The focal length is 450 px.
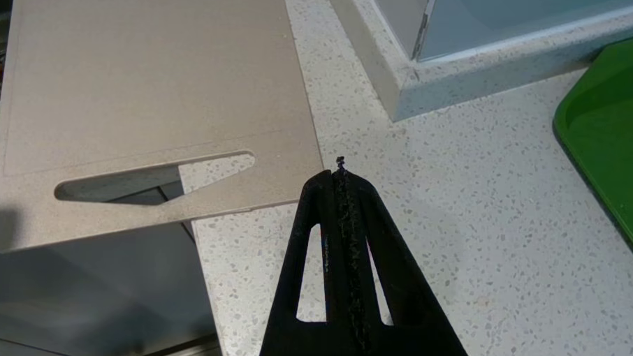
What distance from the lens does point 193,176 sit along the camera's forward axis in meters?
0.333

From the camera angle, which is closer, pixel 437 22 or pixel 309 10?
pixel 437 22

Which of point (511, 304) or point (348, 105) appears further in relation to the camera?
point (348, 105)

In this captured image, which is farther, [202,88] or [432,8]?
[202,88]

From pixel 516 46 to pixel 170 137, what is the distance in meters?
0.265

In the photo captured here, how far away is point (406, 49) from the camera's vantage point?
32.0 cm

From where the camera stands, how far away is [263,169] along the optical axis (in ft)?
1.085

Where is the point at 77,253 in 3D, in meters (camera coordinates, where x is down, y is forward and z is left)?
(0.073, 0.418, 0.231)

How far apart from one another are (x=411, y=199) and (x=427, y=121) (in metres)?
0.068

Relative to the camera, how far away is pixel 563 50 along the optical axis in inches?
13.67

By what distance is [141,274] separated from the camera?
0.508 metres

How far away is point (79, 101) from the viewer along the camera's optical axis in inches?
14.12

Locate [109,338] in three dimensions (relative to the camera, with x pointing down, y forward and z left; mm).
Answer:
(272, 730, 353)

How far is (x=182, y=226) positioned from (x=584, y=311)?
0.986ft

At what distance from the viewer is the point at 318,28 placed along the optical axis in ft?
1.289

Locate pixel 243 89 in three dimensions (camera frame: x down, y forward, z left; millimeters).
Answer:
(-71, 363, 60)

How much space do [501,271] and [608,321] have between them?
2.75 inches

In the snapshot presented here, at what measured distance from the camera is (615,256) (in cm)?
30.7

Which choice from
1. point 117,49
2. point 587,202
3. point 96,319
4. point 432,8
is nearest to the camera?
point 432,8

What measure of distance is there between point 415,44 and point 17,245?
31.0 cm

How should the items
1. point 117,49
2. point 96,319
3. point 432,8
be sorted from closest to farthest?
point 432,8, point 117,49, point 96,319

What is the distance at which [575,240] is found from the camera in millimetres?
312

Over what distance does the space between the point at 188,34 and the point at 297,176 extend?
0.168 meters
